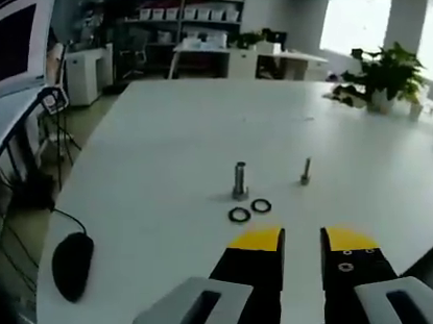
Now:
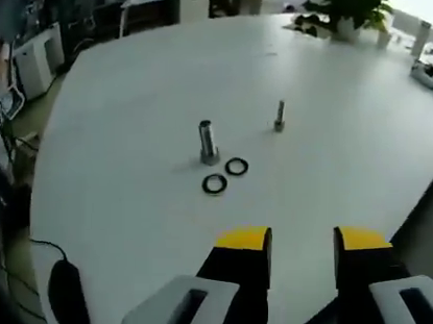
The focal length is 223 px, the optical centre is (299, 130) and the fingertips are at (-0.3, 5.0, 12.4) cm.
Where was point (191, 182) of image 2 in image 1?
[218, 211]
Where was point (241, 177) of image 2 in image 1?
[264, 214]
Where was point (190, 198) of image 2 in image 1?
[215, 224]
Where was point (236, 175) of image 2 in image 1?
[260, 212]
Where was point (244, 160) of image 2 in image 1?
[268, 202]
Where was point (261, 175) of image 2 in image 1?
[282, 215]
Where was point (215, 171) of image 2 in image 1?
[242, 205]
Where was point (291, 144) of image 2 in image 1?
[316, 197]
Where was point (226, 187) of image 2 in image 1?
[250, 219]
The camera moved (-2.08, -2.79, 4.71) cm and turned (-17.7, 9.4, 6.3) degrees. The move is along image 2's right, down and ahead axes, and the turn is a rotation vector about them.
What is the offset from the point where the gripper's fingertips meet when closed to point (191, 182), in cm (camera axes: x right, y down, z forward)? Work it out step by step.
Same point in image 1: (218, 211)
Lens distortion: too large to triangulate
Estimated depth ≈ 27.7 cm
Right of the camera ≈ -15.0 cm
Down from the camera ≈ 7.3 cm
Offset = (right, down, depth) - fingertips = (-15.0, 7.3, 27.7) - (-0.3, 5.0, 12.4) = (-14.7, 2.3, 15.3) cm
Between the fingers? no
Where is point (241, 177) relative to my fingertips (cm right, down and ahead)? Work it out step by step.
Same point in image 1: (264, 214)
Lens distortion: too large to triangulate
Estimated depth ≈ 30.2 cm
Right of the camera ≈ -8.2 cm
Down from the camera ≈ 6.7 cm
Offset = (right, down, depth) - fingertips = (-8.2, 6.7, 30.2) - (-0.3, 5.0, 12.4) = (-7.9, 1.7, 17.8) cm
Between the fingers? no
